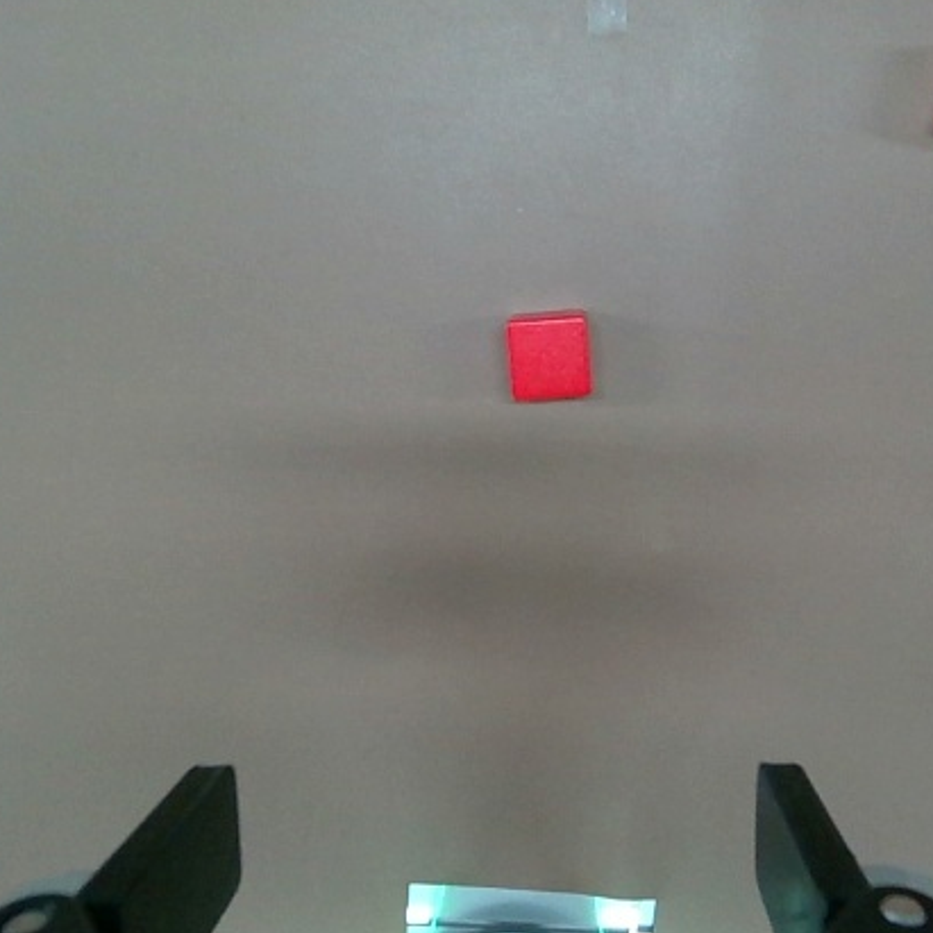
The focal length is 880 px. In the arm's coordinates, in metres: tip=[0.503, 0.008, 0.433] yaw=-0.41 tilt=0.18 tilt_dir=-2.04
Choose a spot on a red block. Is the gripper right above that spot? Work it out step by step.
Red block: pixel (550, 357)
Spot straight below the gripper: (543, 381)
Gap right in the picture ~ 0.004 m
Gap up in the picture ~ 0.015 m
Picture right, in the arm's axes = (cos(yaw), sin(yaw)) = (cos(-0.41), sin(-0.41)) = (0.917, -0.399)
Picture up, in the arm's axes = (-sin(yaw), cos(yaw)) = (0.399, 0.917)
Move = gap right * picture right + gap up * picture up = 0.004 * (0.917, -0.399) + 0.015 * (0.399, 0.917) = (0.010, 0.012) m
New position = tip + move = (0.503, 0.008) + (0.010, 0.012) = (0.513, 0.020) m
Length of the move = sqrt(0.010**2 + 0.012**2) = 0.016 m
Lined up (within 0.02 m)? 0.016 < 0.02, so yes
